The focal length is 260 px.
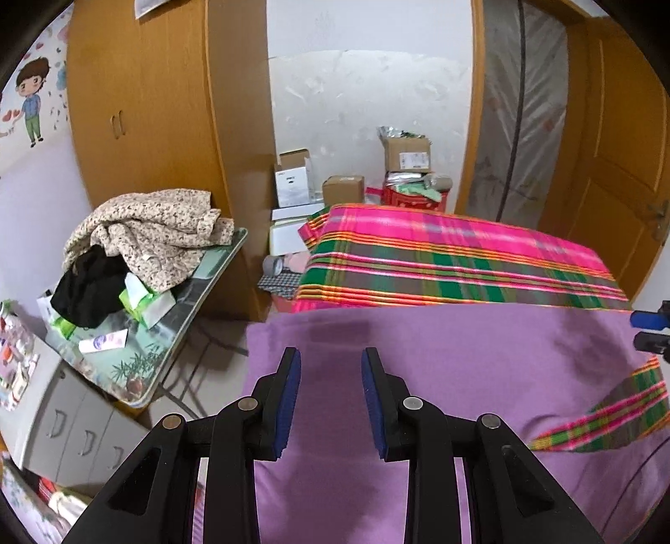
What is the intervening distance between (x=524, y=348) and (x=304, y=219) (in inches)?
42.36

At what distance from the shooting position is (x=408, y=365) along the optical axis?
0.849ft

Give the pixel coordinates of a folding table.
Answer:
(176,347)

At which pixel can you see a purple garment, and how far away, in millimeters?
(460,356), 265 millimeters

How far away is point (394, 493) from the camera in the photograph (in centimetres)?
16.2

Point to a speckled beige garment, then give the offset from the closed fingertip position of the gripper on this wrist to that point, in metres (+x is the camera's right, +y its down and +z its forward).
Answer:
(146, 234), offset (-0.492, -0.177, 0.410)

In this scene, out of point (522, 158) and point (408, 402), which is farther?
point (522, 158)

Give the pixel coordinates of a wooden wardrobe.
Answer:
[146, 104]

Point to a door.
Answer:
(619, 167)

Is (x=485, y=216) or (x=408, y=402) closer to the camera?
(x=408, y=402)

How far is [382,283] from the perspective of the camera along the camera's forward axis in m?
0.370

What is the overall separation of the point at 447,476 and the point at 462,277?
1.249ft

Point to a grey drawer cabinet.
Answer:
(75, 418)

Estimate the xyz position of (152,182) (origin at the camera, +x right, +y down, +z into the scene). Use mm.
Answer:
(-659, -385, 711)

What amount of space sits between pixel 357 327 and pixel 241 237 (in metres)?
0.551

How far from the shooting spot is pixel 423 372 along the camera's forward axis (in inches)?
9.92

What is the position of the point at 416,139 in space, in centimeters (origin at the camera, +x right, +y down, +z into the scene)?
(36.4, -65.4, 96.6)

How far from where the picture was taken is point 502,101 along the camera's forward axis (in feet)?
3.220

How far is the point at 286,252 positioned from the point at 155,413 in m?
0.964

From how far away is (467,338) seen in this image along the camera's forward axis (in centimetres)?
28.2

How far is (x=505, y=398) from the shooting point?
0.215m

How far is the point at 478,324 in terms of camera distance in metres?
0.296

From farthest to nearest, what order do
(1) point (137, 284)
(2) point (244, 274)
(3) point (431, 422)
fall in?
1. (2) point (244, 274)
2. (1) point (137, 284)
3. (3) point (431, 422)
